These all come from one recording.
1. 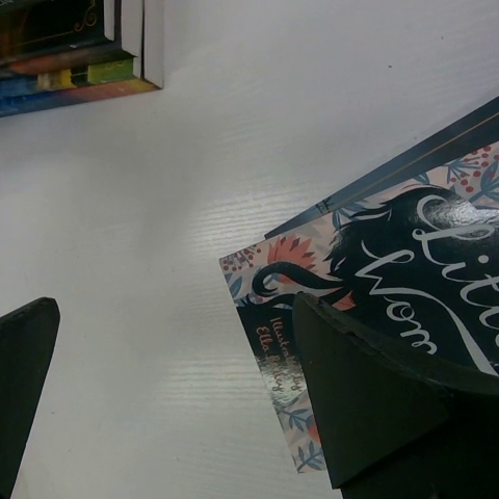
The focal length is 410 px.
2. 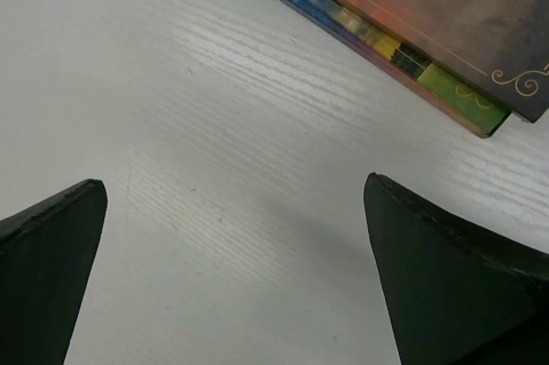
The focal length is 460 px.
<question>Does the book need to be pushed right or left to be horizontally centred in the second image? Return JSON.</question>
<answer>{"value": "left"}</answer>
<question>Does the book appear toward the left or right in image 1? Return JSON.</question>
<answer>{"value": "left"}</answer>
